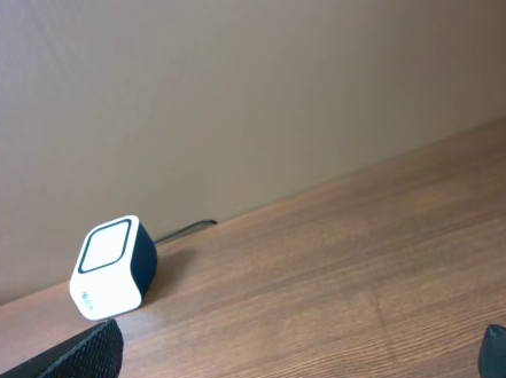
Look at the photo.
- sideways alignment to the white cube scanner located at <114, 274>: Left: 23.8 centimeters
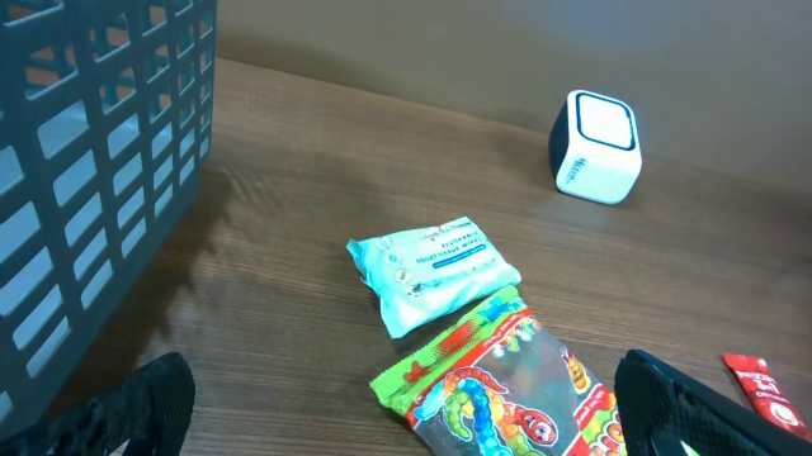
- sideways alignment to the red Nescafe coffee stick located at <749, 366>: Right: 28.0 centimeters
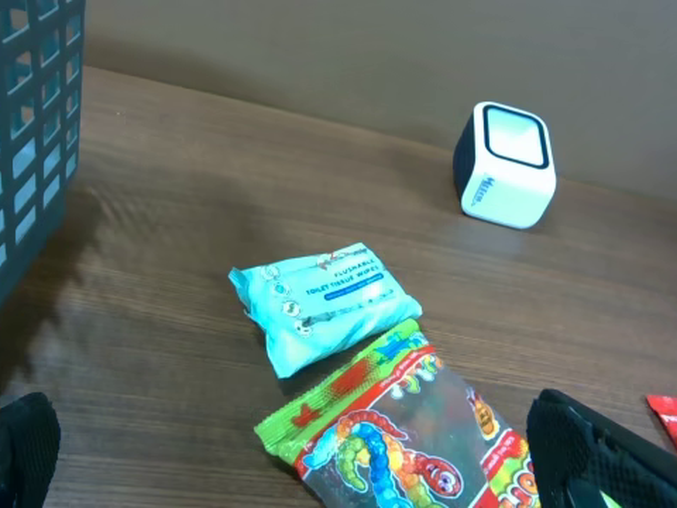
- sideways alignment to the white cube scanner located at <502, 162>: Right: 20.9 centimeters
